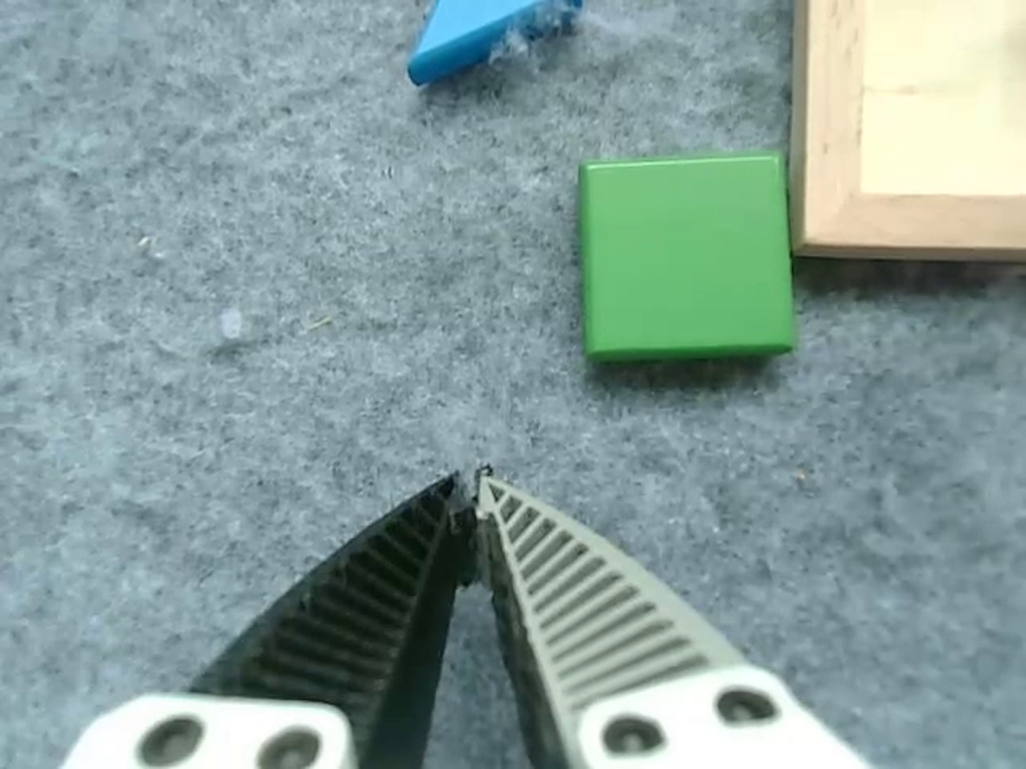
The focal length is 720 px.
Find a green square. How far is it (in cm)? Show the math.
Pixel: (688, 255)
Opposite edges: (582, 262), (791, 252)
Apparent span = sqrt((791 - 582)**2 + (262 - 252)**2) = 209 px
Real span ~ 3.5 cm
Distance = focal length * real span / apparent span = 720 * 3.5 / 209 = 12.1 cm
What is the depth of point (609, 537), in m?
0.132
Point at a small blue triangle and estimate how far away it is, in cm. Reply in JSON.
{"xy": [473, 29], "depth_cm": 13.0}
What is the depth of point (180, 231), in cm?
14.2
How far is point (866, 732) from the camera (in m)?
0.126
